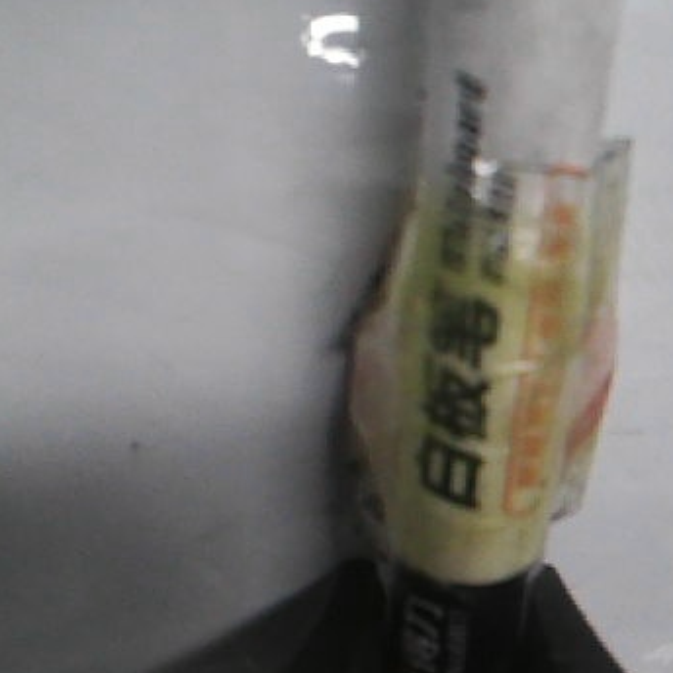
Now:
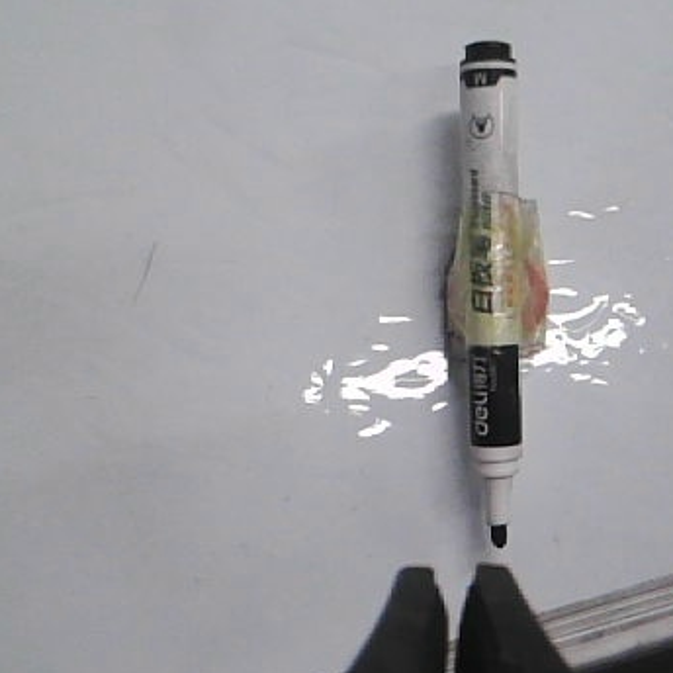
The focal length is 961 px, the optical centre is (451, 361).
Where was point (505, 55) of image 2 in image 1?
out of view
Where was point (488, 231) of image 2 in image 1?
[494, 288]
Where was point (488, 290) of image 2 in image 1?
[472, 450]
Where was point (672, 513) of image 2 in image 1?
out of view
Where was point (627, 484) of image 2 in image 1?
out of view
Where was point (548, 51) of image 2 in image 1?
out of view
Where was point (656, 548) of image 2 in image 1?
out of view
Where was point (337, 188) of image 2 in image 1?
[35, 35]
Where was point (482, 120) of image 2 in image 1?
out of view
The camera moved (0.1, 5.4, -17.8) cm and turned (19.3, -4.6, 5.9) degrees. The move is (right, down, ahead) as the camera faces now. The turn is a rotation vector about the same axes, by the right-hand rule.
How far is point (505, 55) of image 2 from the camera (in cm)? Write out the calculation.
Match in image 1: out of view, so can't triangulate
Estimated depth ≈ 24.9 cm
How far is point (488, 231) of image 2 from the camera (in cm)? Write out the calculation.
Match in image 1: (494, 288)
Lens distortion: small
Corrected for the turn = (494, 288) rotated by (-19.3, 4.6, -5.9) degrees = (584, 609)
Disparity in y = 609 − 231 = 378 px
Pixels from centre = 609 − 361 = 248 px
Depth = (focal length × move down − pixels from centre × move ahead) ÷ disparity = (961 × 5.4 − 248 × (-17.8)) ÷ 378 = (5189.4 − (-4414.4)) ÷ 378 = 9603.8 ÷ 378 = 25.4 cm
